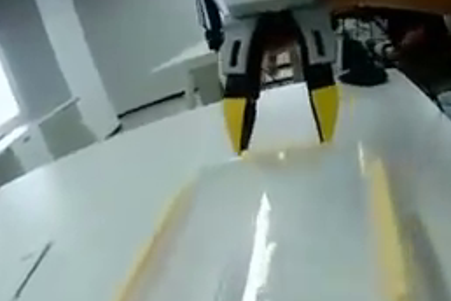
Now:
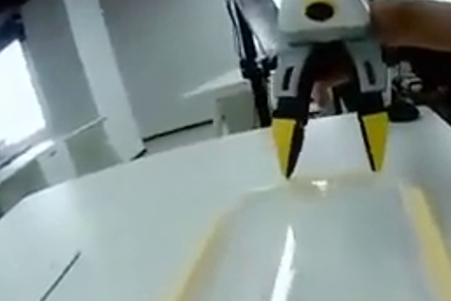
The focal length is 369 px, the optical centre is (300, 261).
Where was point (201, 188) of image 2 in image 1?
[168, 165]
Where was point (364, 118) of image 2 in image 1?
[313, 91]
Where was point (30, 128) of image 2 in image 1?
[4, 116]
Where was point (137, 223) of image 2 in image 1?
[105, 206]
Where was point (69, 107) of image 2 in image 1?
[41, 91]
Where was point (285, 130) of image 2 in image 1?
[236, 106]
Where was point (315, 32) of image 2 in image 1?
[261, 3]
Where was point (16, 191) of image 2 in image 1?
out of view
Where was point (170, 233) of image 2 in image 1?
[137, 214]
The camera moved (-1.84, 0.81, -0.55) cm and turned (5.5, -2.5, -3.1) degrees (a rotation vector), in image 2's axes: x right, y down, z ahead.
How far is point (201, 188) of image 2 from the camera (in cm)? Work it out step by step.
Match in image 1: (168, 165)
Lens distortion: too large to triangulate
Depth ~ 54.8 cm
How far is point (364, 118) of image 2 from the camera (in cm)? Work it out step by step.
Match in image 1: (313, 91)
Lens distortion: too large to triangulate
Depth ~ 27.2 cm
